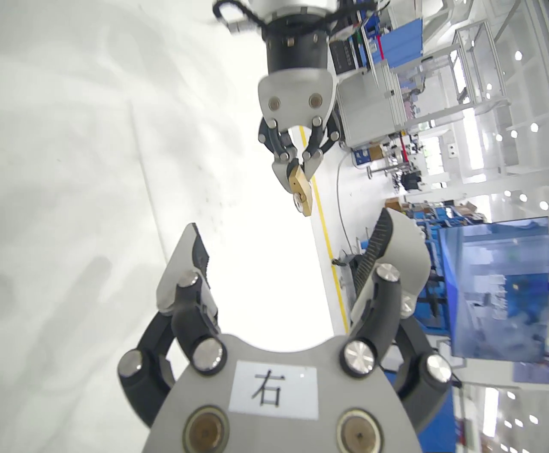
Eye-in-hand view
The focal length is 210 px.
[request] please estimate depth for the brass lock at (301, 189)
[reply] Around 20.4 cm.
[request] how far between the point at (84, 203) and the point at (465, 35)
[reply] I'd say 426.0 cm.
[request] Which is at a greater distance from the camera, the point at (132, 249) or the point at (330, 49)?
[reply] The point at (330, 49).
